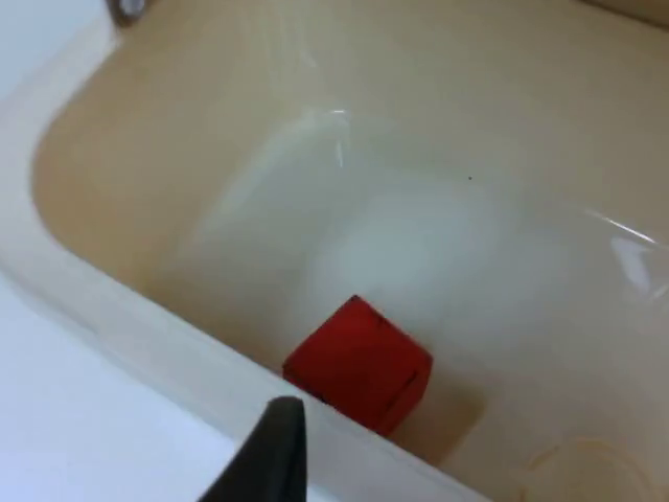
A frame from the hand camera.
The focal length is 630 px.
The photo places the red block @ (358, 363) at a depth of 28 centimetres.
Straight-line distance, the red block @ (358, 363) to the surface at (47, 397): 17 centimetres.
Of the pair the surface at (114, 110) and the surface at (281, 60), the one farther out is the surface at (281, 60).
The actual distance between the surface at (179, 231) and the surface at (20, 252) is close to 14 centimetres.
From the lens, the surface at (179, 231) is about 36 centimetres away.
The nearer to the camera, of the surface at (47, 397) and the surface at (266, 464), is the surface at (266, 464).
